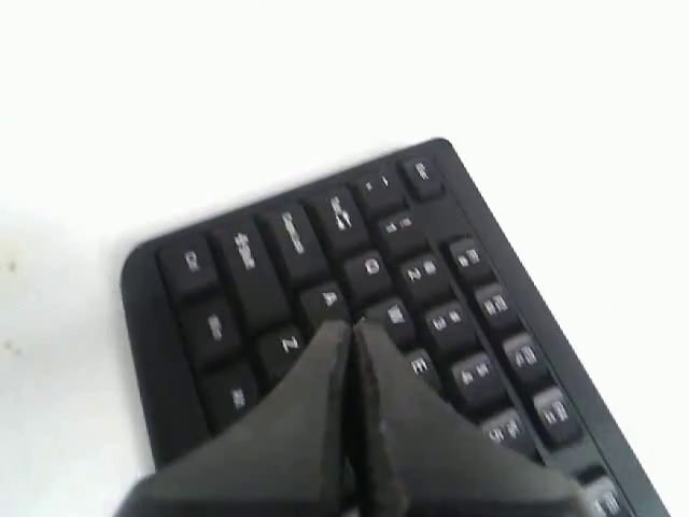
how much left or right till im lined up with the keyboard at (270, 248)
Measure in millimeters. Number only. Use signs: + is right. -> -27
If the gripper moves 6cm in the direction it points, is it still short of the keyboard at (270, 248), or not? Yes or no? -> yes
